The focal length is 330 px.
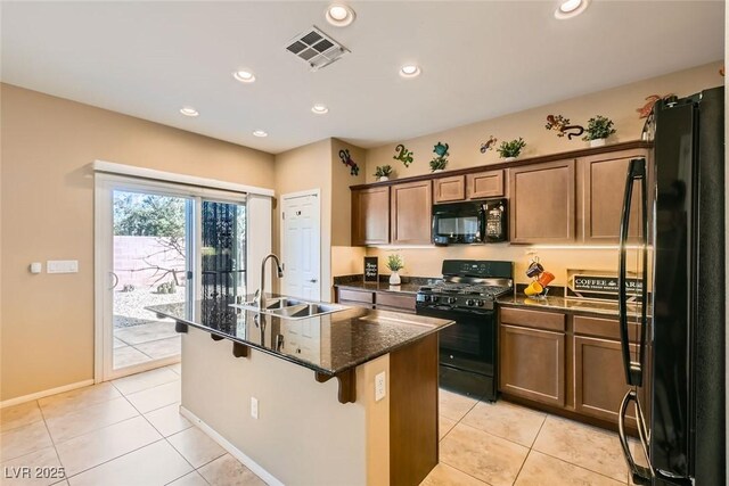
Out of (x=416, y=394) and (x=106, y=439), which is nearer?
(x=416, y=394)

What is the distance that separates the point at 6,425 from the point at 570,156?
5.17 m

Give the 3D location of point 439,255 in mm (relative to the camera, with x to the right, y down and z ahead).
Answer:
(936, 157, 4078)

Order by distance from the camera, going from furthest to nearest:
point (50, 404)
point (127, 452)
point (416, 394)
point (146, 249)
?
point (146, 249) > point (50, 404) > point (127, 452) > point (416, 394)

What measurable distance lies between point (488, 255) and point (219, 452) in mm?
3092

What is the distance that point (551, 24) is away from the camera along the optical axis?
2084mm

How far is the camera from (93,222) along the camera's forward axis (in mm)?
3330

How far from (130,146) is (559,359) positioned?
185 inches

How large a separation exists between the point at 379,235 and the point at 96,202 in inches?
123

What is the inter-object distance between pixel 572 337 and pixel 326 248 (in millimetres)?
2827

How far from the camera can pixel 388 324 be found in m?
2.03

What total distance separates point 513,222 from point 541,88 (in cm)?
124

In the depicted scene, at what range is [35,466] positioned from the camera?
2109mm

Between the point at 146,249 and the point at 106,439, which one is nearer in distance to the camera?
the point at 106,439

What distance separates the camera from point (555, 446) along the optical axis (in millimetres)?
2338

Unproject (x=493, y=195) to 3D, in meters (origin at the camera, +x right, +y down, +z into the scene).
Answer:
(1.34, -0.49, 3.36)

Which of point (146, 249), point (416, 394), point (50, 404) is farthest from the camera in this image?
point (146, 249)

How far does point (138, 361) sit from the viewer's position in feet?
12.1

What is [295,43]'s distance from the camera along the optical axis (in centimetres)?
228

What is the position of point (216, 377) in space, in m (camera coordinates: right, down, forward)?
(-1.09, 0.99, 2.39)

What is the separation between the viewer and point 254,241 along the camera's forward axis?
4.69 m

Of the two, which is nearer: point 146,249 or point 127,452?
point 127,452

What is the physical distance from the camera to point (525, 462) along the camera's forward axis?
217 centimetres
